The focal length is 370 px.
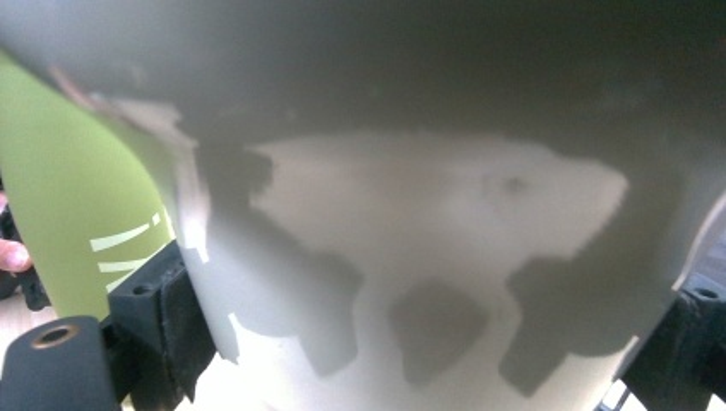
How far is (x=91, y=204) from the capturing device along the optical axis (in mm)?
187

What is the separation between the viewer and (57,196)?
18.1 centimetres

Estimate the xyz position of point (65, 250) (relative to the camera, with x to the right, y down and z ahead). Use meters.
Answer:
(-0.154, 0.024, 0.192)

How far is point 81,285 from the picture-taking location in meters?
0.20

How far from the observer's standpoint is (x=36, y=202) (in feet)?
0.60

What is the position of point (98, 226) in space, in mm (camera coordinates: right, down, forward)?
(-136, 11, 190)

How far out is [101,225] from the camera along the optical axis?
0.19 meters

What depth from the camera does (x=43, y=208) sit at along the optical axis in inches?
7.19

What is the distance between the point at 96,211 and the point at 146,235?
27 millimetres

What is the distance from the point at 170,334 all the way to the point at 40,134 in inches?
6.43

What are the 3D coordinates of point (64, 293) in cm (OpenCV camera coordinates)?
(-16.3, 4.9, 20.2)

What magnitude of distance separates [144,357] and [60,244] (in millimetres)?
172

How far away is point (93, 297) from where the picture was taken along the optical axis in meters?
0.20

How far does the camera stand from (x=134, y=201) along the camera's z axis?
0.20 metres

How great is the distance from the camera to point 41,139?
17.0cm

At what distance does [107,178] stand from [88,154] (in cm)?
1.4
